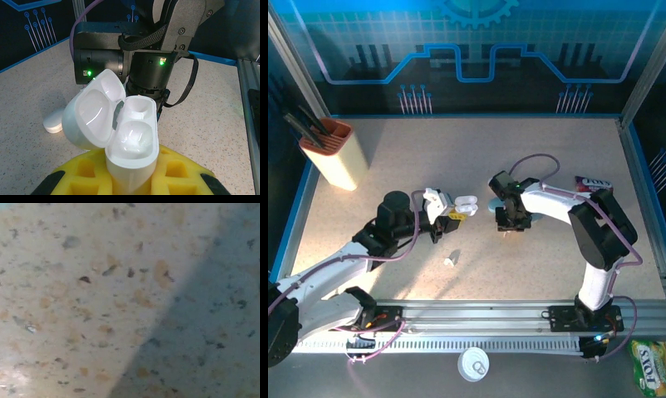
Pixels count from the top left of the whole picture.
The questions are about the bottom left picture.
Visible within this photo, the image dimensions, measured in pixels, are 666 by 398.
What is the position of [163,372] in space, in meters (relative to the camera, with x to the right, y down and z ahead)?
(0.008, 0.017, 0.083)

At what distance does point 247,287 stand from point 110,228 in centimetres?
3.1

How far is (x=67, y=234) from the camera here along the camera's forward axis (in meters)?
0.075

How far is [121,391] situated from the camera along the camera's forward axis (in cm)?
8.5

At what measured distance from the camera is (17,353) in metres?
0.084

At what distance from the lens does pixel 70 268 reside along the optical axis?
77 mm

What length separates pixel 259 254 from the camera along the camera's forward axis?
2.90 inches

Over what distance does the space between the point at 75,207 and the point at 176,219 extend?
2.0 centimetres

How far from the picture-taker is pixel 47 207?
74mm

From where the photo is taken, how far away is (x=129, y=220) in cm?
7.3

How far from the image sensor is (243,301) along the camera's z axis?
0.077 m

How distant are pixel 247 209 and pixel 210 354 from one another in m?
0.031

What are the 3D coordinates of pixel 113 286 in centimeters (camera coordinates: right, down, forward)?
(-0.3, -0.3, 7.8)

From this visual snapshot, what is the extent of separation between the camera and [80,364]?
84 mm

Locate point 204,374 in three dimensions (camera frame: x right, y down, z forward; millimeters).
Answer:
(17, 17, 82)

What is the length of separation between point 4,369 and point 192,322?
45mm
